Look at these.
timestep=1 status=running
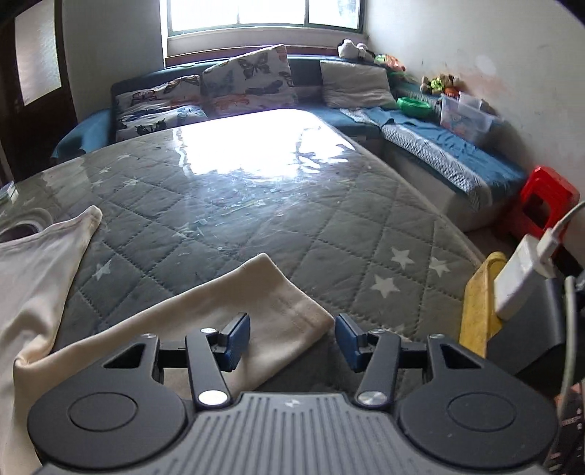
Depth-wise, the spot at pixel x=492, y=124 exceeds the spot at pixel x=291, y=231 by 0.948 metres.
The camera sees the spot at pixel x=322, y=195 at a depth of 0.294 metres.
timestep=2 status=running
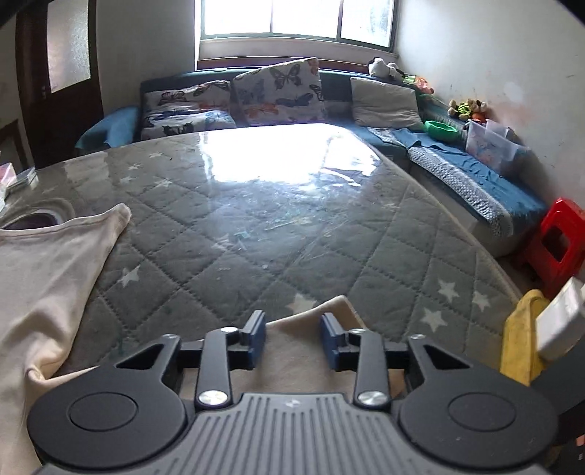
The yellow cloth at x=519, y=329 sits 0.151 metres from the camera.
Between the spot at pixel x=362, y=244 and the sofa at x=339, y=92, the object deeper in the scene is the sofa at x=339, y=92.
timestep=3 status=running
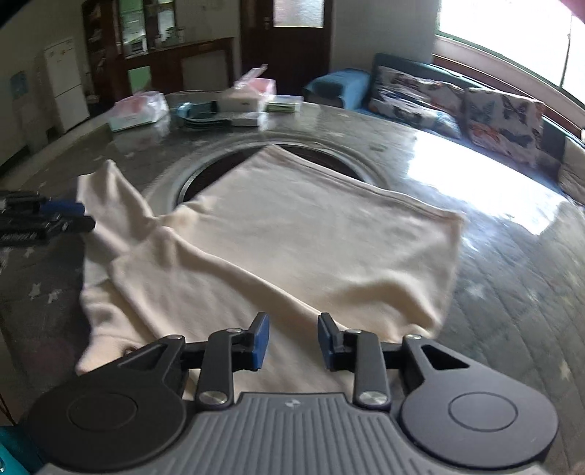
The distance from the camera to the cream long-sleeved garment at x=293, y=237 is 0.259 metres.
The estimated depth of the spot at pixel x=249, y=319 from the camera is 0.196 metres.
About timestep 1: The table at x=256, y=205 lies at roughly 0.278 metres from the camera.
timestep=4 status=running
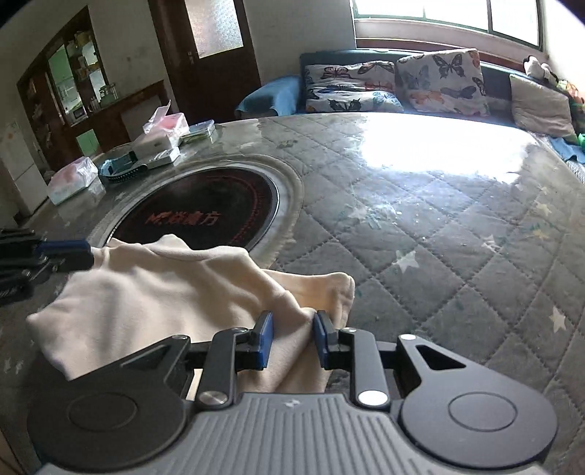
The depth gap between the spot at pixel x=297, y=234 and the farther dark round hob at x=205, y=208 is 0.063 metres.
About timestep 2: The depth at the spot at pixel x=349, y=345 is 0.099 metres.
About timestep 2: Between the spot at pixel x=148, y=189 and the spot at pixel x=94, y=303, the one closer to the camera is the spot at pixel x=94, y=303.
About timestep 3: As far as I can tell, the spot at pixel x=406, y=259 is 0.237 metres from the camera.
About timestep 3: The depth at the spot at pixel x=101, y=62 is 2.479 metres.
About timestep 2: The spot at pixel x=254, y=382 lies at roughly 0.137 metres from the camera.
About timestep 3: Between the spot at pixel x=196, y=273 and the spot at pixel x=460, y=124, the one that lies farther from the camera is the spot at pixel x=460, y=124.
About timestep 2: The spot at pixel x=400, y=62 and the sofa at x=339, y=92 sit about 1.281 metres from each other.
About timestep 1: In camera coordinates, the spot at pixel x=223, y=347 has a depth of 0.095 metres.
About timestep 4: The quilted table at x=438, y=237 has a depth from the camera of 0.214 metres.
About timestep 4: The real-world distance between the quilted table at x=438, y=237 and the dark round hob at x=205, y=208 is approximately 0.255 metres.
